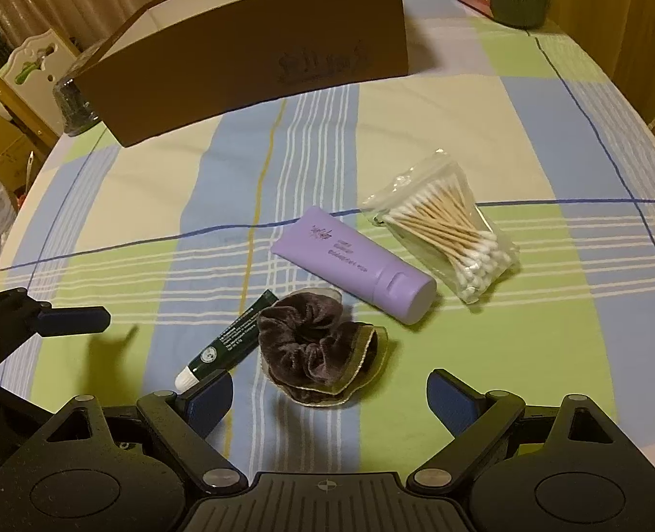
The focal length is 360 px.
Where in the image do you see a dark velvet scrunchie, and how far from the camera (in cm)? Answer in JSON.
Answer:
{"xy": [316, 345], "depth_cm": 16.5}

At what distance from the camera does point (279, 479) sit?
53 millimetres

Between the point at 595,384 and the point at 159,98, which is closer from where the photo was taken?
the point at 595,384

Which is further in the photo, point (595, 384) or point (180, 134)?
point (180, 134)

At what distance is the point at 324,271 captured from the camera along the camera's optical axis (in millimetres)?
204

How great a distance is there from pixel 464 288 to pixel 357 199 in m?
0.100

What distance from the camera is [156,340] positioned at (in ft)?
0.728

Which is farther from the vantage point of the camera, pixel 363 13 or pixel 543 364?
pixel 363 13

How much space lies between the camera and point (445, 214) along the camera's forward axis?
199 mm

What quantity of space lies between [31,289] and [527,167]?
0.476 metres

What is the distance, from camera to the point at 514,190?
22.2 cm

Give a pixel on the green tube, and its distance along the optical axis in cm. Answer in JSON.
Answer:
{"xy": [226, 340], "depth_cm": 19.7}

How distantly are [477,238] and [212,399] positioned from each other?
151mm

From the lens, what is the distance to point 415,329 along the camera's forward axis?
0.189m

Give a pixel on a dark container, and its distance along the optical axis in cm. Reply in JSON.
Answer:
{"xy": [75, 103], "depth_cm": 39.5}

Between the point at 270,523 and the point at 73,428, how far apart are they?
5.6cm

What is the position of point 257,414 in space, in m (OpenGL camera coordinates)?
(-0.038, -0.080, -0.182)

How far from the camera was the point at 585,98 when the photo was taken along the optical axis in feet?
0.843

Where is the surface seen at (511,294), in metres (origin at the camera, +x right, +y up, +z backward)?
(0.105, -0.015, -0.186)

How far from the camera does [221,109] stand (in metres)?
0.337

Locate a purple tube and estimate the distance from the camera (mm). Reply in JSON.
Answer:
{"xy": [357, 265], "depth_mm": 190}
